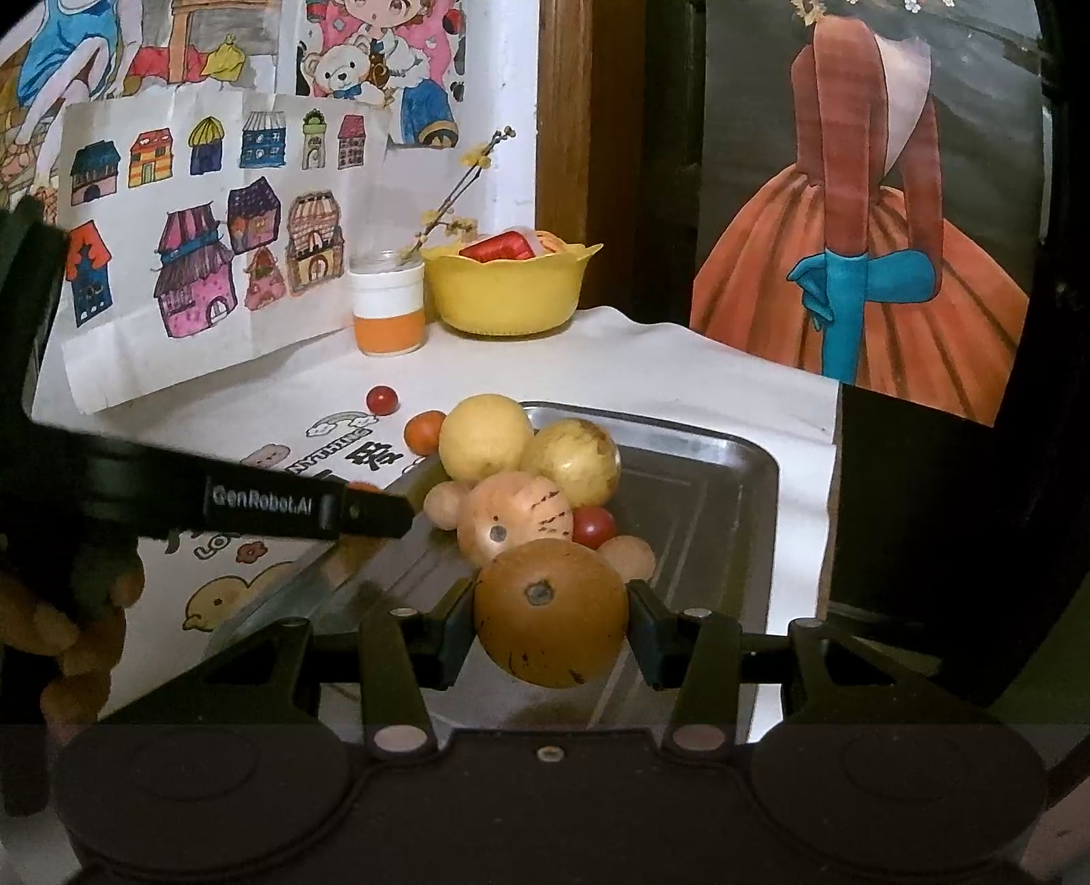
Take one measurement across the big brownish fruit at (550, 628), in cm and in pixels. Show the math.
True size: about 3.9 cm
Edge pixels: (550, 538), (550, 687)
Size in pixels = 687 - 538 = 149 px
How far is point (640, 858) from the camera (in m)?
0.037
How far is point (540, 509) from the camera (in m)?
0.212
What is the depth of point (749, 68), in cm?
56.3
